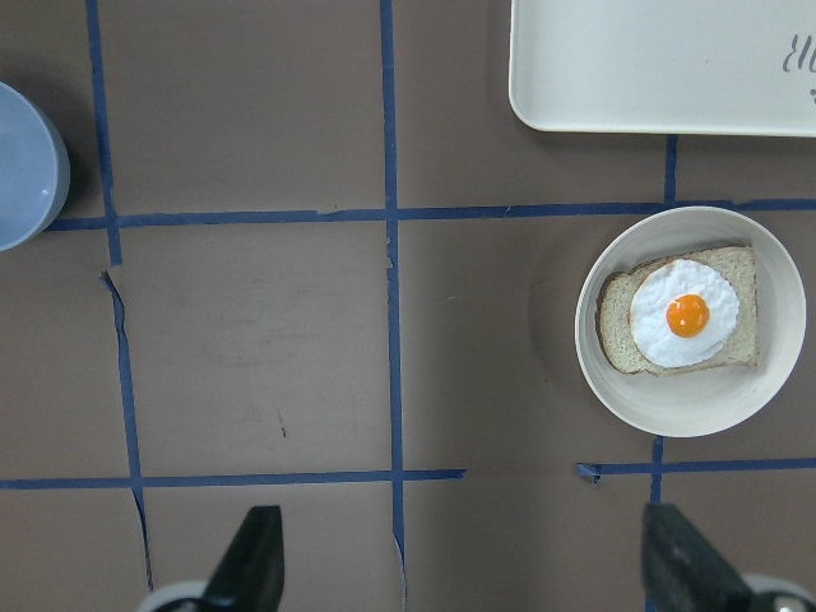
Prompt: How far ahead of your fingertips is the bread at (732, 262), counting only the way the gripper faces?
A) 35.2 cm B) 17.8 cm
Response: A)

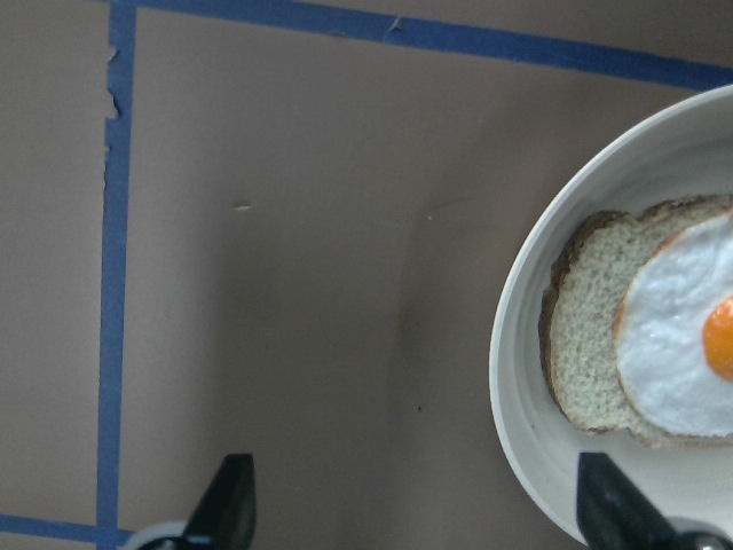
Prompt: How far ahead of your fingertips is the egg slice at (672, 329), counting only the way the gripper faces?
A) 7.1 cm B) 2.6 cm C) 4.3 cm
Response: C)

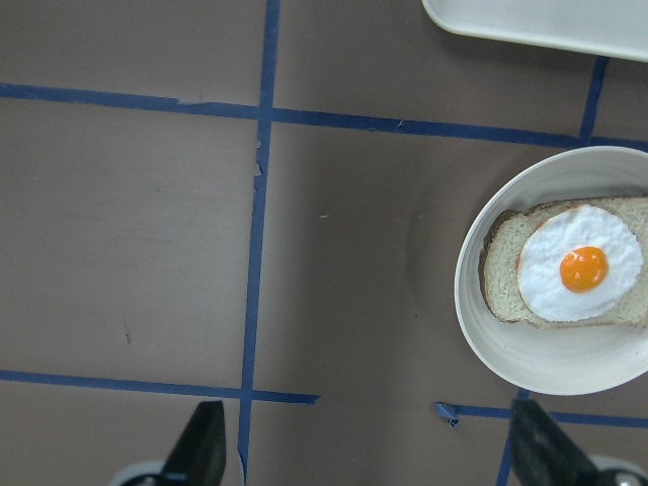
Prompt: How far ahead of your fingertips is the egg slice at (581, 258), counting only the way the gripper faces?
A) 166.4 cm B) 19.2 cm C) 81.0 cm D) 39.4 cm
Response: B)

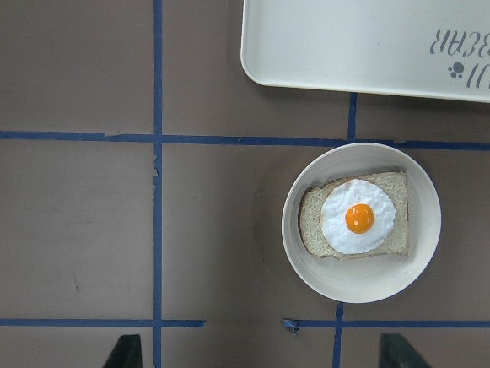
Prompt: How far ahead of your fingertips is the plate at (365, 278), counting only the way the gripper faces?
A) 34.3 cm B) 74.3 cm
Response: A)

